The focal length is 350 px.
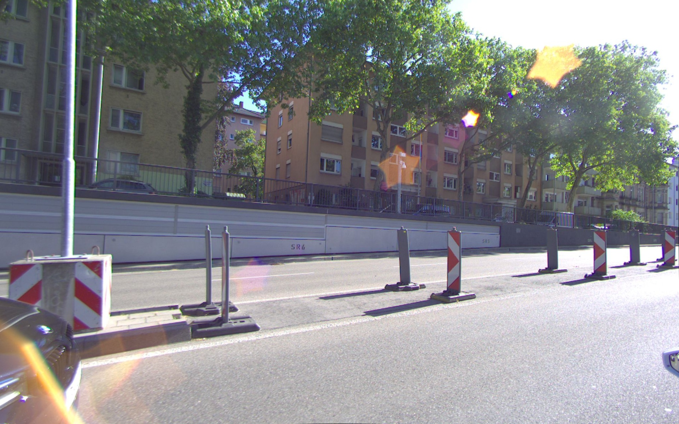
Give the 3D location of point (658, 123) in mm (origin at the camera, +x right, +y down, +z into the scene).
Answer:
(29561, -8152, 32496)

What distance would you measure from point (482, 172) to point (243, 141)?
38.8 metres

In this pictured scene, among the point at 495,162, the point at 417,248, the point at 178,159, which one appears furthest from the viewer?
the point at 495,162

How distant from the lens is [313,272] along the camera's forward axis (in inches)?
371

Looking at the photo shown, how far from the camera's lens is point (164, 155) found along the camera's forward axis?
24289 millimetres

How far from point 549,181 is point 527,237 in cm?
2817

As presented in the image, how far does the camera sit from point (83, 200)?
1093 cm

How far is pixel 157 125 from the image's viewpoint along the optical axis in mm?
24053

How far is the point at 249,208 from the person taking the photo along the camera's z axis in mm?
13538

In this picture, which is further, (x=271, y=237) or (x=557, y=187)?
(x=557, y=187)

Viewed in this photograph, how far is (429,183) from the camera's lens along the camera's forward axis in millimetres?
37594

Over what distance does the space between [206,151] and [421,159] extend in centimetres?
2106

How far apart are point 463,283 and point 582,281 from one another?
3010 millimetres

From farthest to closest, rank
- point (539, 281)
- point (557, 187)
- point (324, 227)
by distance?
point (557, 187), point (324, 227), point (539, 281)

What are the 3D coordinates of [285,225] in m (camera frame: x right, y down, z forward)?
(-2.31, 0.45, 14.29)

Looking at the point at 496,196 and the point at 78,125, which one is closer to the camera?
the point at 78,125

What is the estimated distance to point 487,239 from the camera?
68.3ft

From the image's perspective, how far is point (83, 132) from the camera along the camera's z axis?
21796 mm

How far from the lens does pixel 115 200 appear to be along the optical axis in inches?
446

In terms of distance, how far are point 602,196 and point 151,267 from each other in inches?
2430

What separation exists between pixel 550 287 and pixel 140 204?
39.7ft

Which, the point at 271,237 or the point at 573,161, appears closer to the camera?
the point at 271,237

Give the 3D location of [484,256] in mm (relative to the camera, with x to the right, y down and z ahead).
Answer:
(5999, 1699, 14647)
